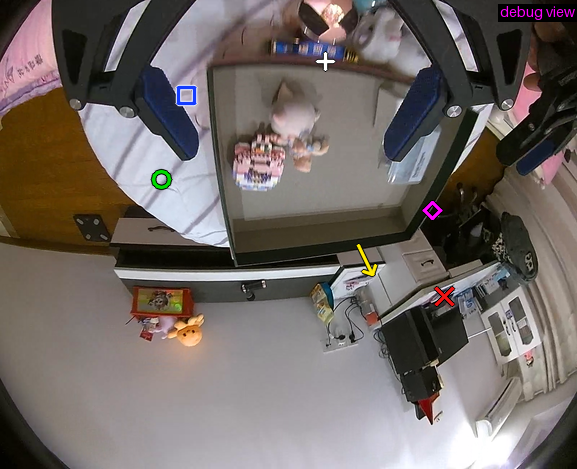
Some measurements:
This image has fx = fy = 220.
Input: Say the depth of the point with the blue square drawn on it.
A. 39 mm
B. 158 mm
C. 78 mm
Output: B.
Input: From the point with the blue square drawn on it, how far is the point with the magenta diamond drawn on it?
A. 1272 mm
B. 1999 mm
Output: B.
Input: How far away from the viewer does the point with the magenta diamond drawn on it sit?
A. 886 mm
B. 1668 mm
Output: B.
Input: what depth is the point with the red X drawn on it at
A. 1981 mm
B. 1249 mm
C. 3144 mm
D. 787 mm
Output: B.
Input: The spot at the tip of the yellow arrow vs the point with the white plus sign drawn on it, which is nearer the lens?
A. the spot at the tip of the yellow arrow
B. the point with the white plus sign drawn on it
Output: B.
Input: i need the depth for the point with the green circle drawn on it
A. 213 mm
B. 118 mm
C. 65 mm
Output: A.
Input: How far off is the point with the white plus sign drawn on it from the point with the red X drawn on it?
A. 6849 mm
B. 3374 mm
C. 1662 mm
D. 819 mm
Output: C.
